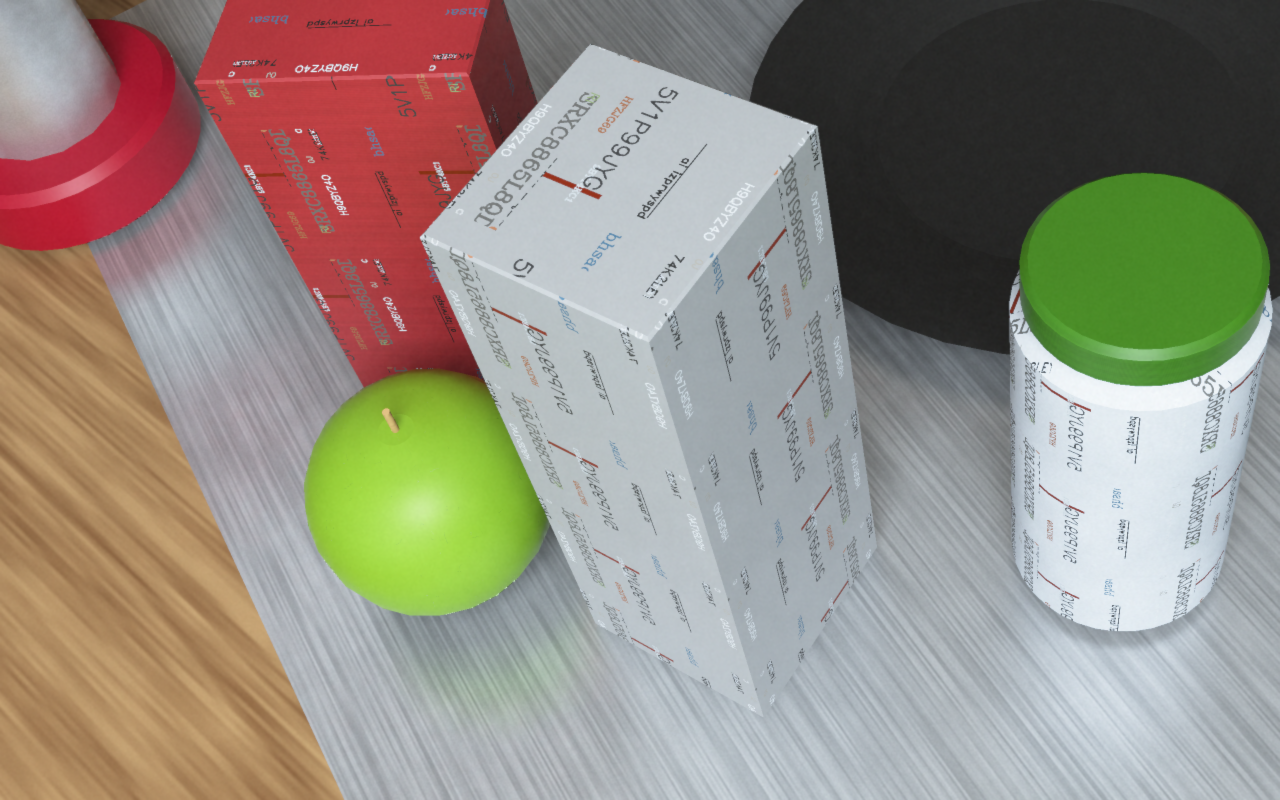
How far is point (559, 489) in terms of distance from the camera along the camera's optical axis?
0.477 metres

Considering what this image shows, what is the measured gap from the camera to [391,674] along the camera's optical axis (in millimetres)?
565

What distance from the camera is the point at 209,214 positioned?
0.706m

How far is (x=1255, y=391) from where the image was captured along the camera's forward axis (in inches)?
17.31

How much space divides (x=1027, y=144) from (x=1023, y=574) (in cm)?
18.8

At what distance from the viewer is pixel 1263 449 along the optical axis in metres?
0.552

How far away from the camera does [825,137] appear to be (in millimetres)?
652

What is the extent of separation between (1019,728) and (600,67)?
9.59 inches

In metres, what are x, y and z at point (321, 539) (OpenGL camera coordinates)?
(-0.102, -0.045, -0.537)

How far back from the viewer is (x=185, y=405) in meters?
0.649

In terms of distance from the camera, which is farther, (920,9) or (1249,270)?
(920,9)

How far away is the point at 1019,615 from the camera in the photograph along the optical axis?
535 millimetres

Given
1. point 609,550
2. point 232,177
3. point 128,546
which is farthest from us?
point 232,177

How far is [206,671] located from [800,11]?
1.147 ft

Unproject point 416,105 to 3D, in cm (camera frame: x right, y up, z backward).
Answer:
(-6.4, 8.5, -48.1)

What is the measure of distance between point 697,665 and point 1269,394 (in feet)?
0.705

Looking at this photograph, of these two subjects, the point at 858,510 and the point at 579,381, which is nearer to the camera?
the point at 579,381

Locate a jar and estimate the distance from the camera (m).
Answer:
[1133, 394], 0.419 m
